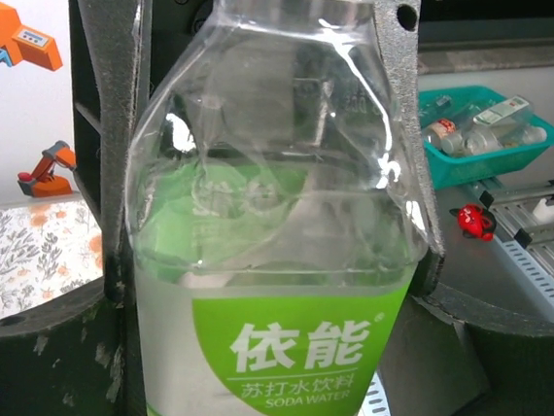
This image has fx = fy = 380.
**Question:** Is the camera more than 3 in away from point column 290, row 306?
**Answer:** No.

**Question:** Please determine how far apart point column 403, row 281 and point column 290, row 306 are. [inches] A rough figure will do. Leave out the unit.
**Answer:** 1

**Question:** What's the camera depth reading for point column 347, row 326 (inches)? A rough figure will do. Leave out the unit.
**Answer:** 3

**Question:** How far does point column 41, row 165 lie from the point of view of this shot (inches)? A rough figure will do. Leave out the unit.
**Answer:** 29

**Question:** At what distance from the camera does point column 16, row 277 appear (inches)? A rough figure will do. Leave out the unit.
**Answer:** 24

